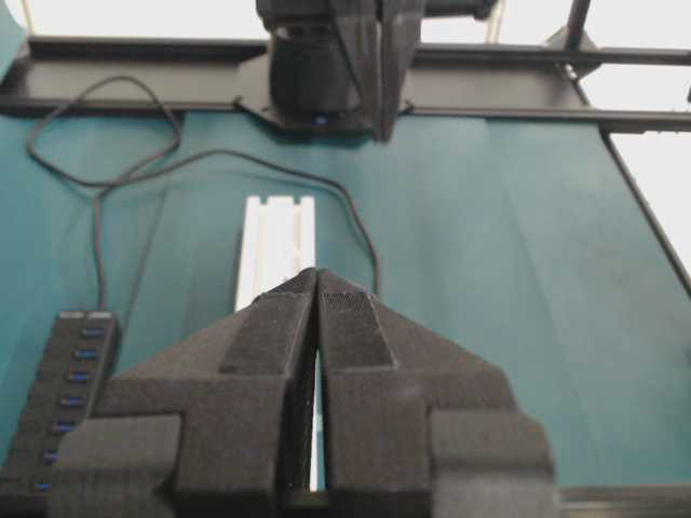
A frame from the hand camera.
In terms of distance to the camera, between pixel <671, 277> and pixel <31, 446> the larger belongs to pixel <671, 277>.
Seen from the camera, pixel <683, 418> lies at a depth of 48.1 cm.
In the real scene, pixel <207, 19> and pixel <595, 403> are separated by 86.8 cm, point to point.
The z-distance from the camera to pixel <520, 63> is 87.8 cm.
